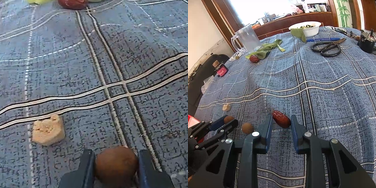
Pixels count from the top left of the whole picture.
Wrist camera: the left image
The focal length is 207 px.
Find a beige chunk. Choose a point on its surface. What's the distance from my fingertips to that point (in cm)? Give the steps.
Where the fingertips would meet: at (115, 156), depth ≈ 13.1 cm
Beige chunk: at (47, 131), depth ≈ 13.6 cm
Ahead = object depth - fingertip depth = 13.6 - 13.1 = 0.5 cm
Right of the fingertips ≈ -4.7 cm
Down from the fingertips ≈ -1.5 cm
Total distance = sqrt(ahead^2 + right^2 + down^2) = sqrt(0.5^2 + (-4.7)^2 + (-1.5)^2) = 5.0 cm
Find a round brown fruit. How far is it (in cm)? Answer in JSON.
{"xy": [116, 170], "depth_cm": 10.5}
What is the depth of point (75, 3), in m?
0.254
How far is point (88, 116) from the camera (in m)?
0.153
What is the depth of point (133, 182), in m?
0.120
